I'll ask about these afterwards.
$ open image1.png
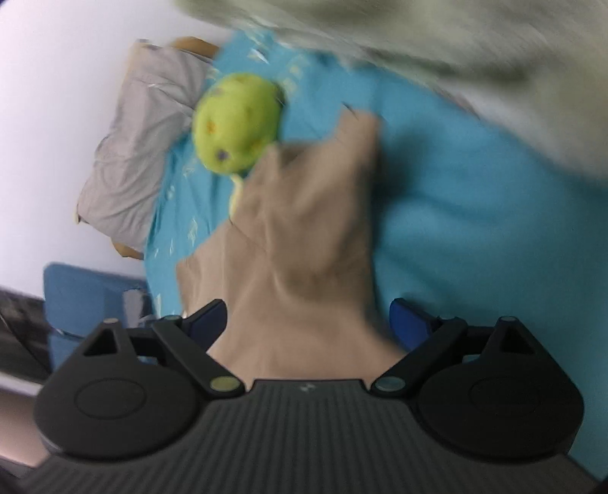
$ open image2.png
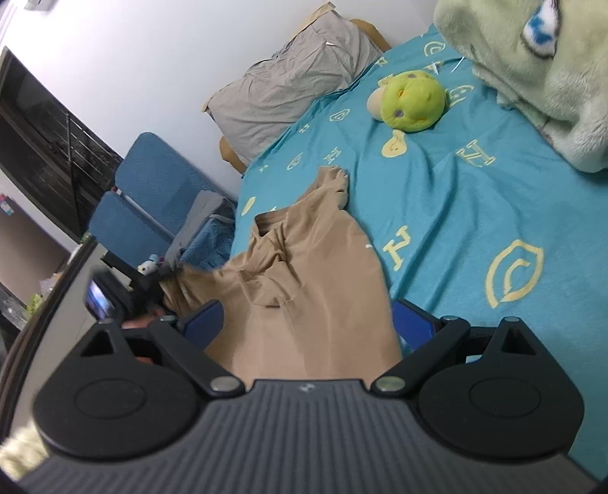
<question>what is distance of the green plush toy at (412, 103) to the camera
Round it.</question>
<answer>about 43 centimeters</answer>
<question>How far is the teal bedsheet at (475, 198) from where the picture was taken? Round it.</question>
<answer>about 28 centimeters</answer>
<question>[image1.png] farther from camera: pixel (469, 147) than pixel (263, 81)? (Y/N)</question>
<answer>N</answer>
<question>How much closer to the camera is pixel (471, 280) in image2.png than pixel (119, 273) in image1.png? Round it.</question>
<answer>86 centimeters</answer>
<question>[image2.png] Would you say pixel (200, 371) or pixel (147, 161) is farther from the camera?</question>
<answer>pixel (147, 161)</answer>
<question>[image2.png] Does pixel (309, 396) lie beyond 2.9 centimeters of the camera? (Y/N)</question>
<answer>Y</answer>
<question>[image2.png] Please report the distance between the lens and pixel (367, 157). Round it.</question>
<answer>about 50 centimeters</answer>
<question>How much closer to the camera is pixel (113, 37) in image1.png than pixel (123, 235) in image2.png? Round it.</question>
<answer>72 centimeters</answer>
